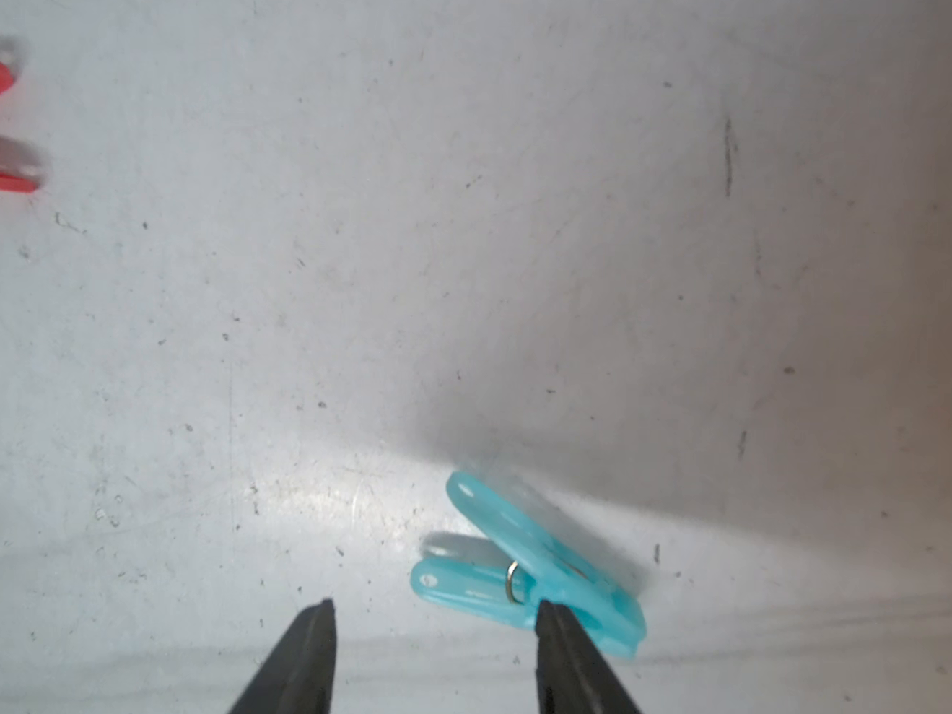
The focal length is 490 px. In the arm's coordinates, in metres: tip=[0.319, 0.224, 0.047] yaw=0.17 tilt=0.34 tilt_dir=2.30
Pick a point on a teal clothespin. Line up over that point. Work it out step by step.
Teal clothespin: at (540, 576)
Going straight down, the gripper lands at: (464, 540)
Gap right in the image ≈ 0.019 m
Gap up in the image ≈ -0.002 m
Image right, in the arm's axes = (cos(yaw), sin(yaw)) = (cos(0.17), sin(0.17)) = (0.986, 0.169)
Image up, in the arm's axes = (-sin(yaw), cos(yaw)) = (-0.169, 0.986)
Move = gap right × image right + gap up × image up = 0.019 × (0.986, 0.169) + (-0.002) × (-0.169, 0.986) = (0.019, 0.001) m
New position = tip + move = (0.319, 0.224) + (0.019, 0.001) = (0.338, 0.225) m
Length of the move = √(0.019² + 0.001²) = 0.019 m
Lined up before the move (within 0.02 m)? 0.019 < 0.02, so yes
